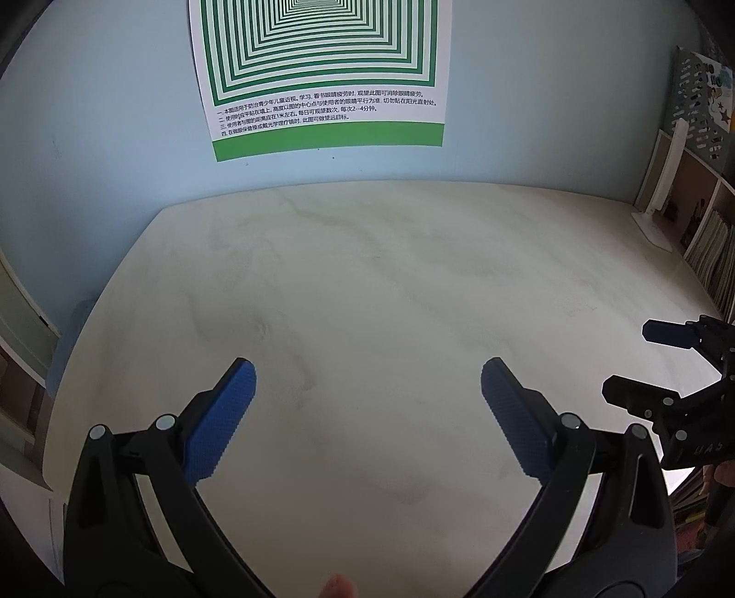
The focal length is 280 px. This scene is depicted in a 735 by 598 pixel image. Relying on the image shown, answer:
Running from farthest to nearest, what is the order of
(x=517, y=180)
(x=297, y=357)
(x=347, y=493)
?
(x=517, y=180) > (x=297, y=357) > (x=347, y=493)

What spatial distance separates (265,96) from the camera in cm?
45.2

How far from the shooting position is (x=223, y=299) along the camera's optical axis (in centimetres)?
34.0

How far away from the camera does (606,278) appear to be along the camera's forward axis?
35.3cm

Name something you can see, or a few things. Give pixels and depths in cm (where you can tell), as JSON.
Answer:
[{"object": "green-and-white striped poster", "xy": [321, 69], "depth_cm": 41.9}, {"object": "bookshelf", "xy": [708, 248]}, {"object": "pale marble-look table", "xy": [391, 285], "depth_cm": 35.0}]

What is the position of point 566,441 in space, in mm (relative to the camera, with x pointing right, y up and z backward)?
(54, -42, -56)

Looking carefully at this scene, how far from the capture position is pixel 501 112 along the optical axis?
1.533 feet

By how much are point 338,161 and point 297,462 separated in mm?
553

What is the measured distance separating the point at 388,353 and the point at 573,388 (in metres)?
0.213

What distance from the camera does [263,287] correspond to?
1.157 feet

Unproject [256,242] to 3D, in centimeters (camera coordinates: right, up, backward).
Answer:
(-18.0, 7.5, -42.4)

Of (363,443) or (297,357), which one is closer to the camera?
(363,443)

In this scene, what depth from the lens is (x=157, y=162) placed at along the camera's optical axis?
51.9 centimetres

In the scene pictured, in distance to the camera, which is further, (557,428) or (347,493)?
(347,493)

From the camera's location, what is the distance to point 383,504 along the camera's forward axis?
17.9 centimetres

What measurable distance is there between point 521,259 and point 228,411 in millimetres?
419

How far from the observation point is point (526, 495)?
168 mm

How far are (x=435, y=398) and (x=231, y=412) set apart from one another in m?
0.204
